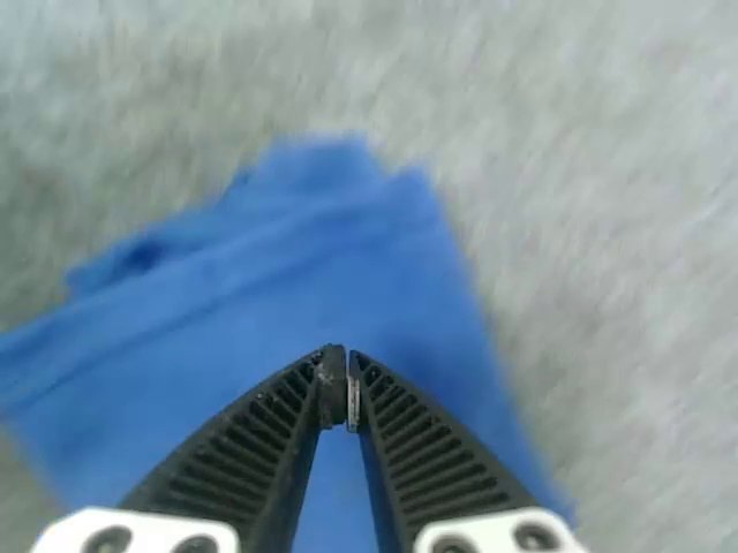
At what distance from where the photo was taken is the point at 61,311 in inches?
6.85

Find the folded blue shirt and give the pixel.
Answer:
(288, 265)

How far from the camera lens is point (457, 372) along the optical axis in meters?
0.210

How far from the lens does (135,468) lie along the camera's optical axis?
0.592 ft

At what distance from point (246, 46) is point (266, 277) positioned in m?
0.084

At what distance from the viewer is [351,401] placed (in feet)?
0.396

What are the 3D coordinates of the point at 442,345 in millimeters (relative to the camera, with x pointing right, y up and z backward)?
(25, -27, -208)

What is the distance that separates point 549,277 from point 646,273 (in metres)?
0.048

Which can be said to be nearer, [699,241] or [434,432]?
[434,432]

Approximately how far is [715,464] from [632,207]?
12.7 centimetres

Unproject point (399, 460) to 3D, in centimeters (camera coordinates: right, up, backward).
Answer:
(0.3, -3.4, -9.5)

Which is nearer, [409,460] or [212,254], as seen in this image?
[409,460]

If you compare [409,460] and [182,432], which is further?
[182,432]

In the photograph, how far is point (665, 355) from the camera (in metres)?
0.234

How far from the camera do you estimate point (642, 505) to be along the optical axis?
23.2 cm

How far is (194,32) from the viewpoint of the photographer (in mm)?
185

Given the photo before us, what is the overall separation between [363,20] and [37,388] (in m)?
0.176

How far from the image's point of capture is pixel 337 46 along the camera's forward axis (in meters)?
0.198
